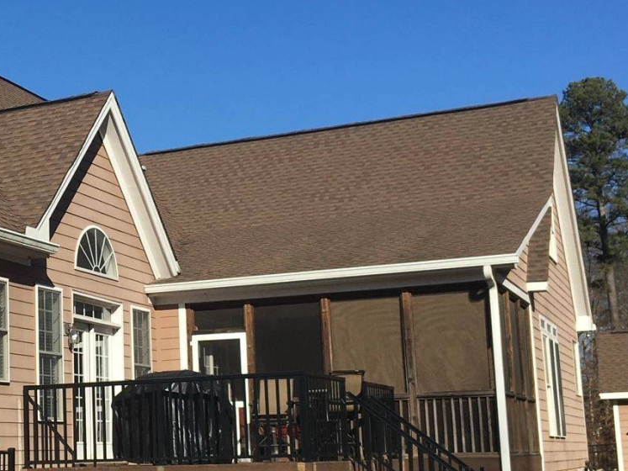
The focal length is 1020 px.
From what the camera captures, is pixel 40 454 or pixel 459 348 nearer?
pixel 40 454

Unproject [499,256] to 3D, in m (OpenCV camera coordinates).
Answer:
(2.37, 0.27, 12.99)

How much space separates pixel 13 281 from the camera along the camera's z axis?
37.6 feet

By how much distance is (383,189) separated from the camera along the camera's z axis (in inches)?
674

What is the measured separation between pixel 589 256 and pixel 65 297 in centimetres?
3411

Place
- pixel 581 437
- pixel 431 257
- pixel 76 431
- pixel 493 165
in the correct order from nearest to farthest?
pixel 76 431 < pixel 431 257 < pixel 493 165 < pixel 581 437

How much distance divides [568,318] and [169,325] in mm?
9588

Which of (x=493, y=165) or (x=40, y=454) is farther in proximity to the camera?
(x=493, y=165)

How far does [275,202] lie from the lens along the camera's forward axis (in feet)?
57.6

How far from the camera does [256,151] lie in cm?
1952

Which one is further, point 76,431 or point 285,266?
point 285,266

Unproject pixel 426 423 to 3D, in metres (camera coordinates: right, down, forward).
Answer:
(1.52, 2.53, 13.71)

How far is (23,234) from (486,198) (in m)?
7.81

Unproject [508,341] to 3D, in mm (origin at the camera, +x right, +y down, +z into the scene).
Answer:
(2720, 1490, 14243)

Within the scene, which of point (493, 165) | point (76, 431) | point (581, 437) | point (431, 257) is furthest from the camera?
point (581, 437)

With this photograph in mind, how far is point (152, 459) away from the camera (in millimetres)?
10601

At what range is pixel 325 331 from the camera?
14274mm

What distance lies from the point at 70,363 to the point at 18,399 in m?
1.22

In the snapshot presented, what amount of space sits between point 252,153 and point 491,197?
5.27 meters

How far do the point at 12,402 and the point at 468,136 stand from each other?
9.85 m

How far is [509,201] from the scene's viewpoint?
1589cm

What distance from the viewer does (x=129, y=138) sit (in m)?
13.9

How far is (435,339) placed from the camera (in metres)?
13.9
